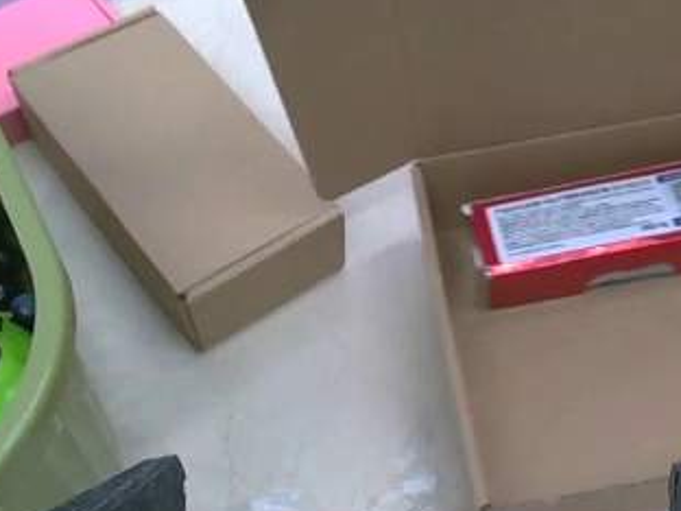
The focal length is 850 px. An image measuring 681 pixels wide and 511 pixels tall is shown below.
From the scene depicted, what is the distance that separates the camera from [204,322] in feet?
1.40

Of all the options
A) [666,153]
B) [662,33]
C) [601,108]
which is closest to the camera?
[662,33]

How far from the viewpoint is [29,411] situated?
25.1 centimetres

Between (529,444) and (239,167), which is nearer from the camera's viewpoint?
(529,444)

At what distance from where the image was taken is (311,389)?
0.44 metres

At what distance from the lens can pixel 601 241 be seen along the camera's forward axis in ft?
1.36

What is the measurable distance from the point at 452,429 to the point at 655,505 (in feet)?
0.35

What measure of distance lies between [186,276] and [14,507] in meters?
0.16

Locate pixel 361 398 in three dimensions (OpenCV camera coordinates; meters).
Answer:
(0.011, 0.073, 0.432)

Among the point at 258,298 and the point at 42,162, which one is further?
the point at 42,162

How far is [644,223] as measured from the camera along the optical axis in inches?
16.39

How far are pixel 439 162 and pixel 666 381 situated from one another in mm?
166

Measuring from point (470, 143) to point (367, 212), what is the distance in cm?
10.1

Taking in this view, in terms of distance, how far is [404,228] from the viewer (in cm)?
49.3

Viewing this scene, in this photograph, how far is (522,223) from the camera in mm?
426

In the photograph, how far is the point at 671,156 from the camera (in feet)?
1.45

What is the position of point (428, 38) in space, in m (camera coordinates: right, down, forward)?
(0.037, -0.088, 0.354)

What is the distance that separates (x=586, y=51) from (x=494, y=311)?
14.8 cm

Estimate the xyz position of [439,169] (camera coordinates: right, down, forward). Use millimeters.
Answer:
(51, -43, 432)

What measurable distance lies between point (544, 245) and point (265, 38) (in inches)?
6.68

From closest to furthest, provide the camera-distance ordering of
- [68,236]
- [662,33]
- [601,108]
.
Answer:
[662,33]
[601,108]
[68,236]

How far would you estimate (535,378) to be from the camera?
435 millimetres

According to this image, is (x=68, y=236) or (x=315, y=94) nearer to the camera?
(x=315, y=94)
